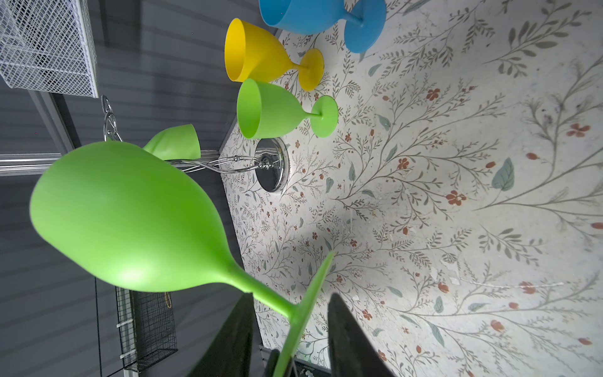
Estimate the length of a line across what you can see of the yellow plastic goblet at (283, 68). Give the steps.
Actual span ≈ 18.5 cm
Edges: (224, 45), (319, 82)
Span in the image = sqrt((319 - 224)^2 + (82 - 45)^2) = 102 px
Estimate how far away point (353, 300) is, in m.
0.410
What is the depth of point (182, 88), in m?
0.602
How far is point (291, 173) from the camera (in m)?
0.524
